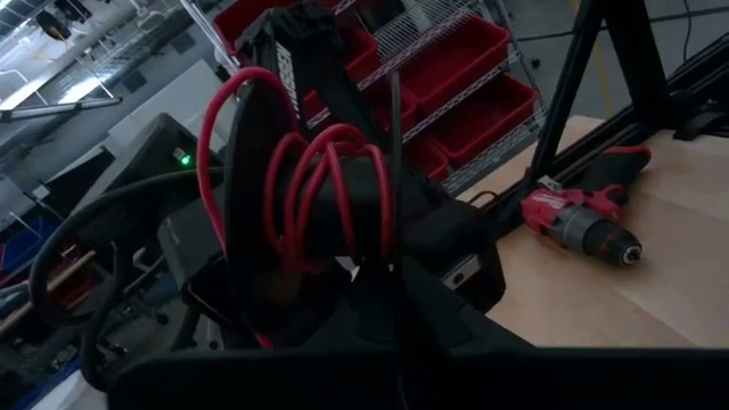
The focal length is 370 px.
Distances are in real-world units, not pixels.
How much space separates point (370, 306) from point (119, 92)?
18.044ft

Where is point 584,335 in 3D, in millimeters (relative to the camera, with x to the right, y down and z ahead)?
(221, 129, 370)

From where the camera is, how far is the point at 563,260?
18.12 inches

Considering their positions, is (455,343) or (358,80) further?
(358,80)

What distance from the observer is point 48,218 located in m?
3.937

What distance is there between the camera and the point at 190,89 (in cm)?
441.3

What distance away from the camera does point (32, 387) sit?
259.1cm

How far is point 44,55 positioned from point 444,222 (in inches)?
208.48

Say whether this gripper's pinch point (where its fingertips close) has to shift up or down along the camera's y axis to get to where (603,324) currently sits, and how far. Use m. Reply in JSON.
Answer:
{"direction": "down", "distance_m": 0.098}

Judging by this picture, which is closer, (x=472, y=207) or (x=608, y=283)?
(x=472, y=207)

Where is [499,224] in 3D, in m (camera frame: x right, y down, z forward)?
(0.200, 0.025, 0.555)

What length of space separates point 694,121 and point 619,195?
18.3 centimetres

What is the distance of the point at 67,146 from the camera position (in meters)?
4.409

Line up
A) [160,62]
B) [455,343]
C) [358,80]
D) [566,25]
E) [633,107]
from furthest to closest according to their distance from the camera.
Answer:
[160,62] → [566,25] → [358,80] → [633,107] → [455,343]

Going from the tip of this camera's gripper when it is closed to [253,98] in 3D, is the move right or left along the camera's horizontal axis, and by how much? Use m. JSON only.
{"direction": "left", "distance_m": 0.045}

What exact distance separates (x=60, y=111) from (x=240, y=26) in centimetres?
383.1

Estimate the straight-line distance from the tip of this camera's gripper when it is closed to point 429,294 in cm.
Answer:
3.2

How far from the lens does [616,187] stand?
45.2 centimetres

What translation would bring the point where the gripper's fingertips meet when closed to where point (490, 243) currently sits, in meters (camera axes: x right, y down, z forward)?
(0.046, -0.003, 0.058)

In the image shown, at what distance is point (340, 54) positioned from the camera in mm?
442

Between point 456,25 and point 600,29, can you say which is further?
point 456,25

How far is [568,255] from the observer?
460mm

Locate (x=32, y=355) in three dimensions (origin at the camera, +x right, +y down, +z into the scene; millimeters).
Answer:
(-2453, 1085, 2679)

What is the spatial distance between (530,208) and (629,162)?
0.451 ft

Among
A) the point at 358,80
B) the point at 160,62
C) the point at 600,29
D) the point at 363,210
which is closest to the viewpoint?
the point at 363,210

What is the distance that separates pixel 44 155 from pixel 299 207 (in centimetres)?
577.5

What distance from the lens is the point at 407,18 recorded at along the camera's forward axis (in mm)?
2003
